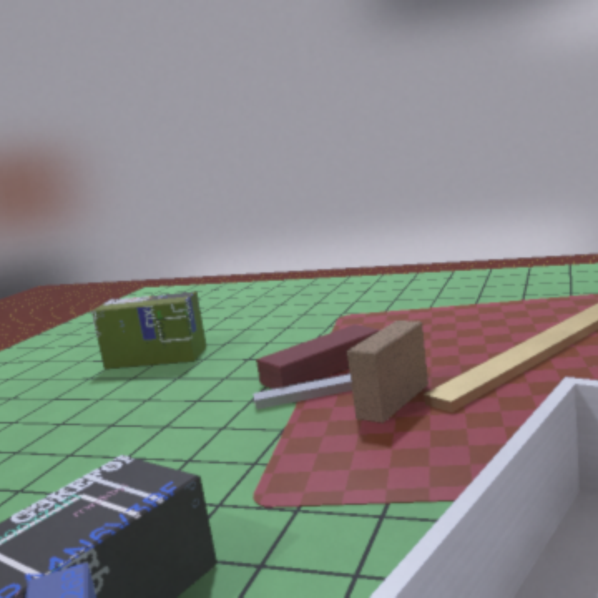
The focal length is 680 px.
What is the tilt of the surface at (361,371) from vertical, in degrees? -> 0
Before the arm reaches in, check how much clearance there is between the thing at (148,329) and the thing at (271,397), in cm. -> 10.2
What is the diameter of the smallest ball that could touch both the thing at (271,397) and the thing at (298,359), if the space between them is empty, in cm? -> 0.3
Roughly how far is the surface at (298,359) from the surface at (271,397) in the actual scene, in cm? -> 3.0
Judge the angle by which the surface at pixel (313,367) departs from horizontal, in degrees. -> 90
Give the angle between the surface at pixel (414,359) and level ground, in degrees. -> 90
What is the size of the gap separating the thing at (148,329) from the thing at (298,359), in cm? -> 8.1
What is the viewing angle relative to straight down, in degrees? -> 77
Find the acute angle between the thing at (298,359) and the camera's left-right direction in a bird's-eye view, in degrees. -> 36
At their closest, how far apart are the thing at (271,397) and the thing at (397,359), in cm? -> 1.1
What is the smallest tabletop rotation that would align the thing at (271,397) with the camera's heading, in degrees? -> 83
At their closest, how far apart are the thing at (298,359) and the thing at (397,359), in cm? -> 4.4
